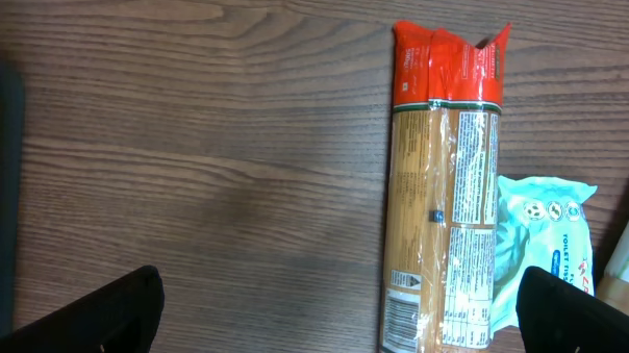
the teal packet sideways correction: Right by 15.0 centimeters
